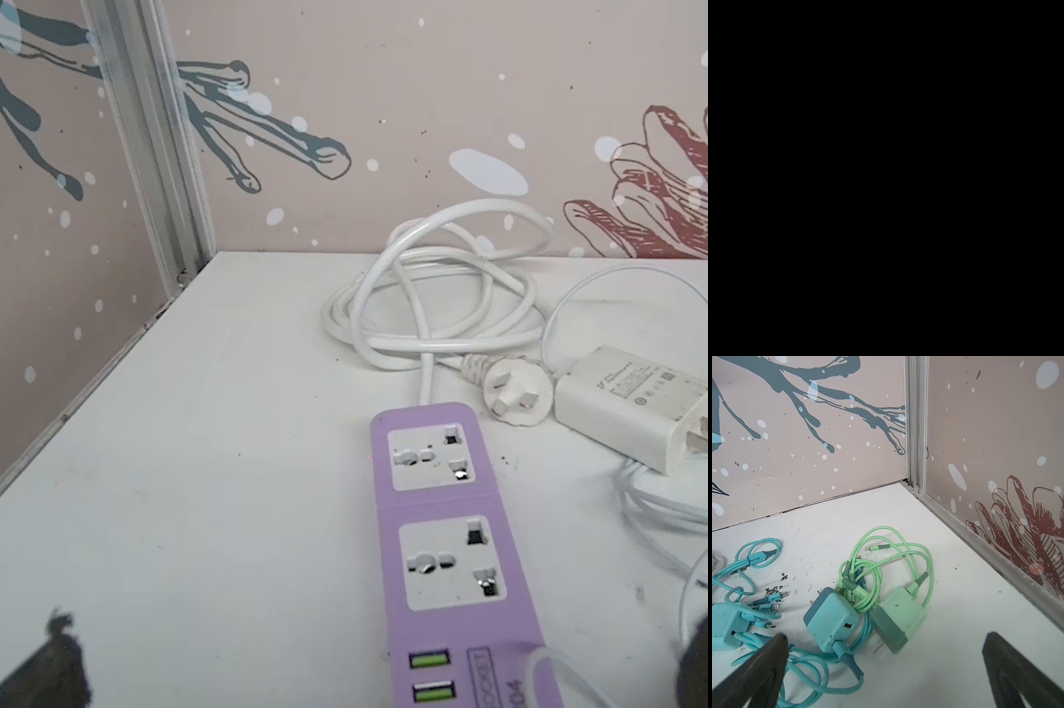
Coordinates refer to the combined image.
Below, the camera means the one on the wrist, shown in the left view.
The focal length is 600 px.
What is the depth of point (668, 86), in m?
0.427
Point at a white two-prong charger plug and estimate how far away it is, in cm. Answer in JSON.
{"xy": [634, 410], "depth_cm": 26.9}
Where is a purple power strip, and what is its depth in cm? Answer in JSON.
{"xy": [444, 536], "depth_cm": 22.0}
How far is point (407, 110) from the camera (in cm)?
47.0
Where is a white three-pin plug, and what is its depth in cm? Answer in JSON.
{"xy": [519, 402], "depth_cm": 29.6}
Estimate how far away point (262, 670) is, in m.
0.217
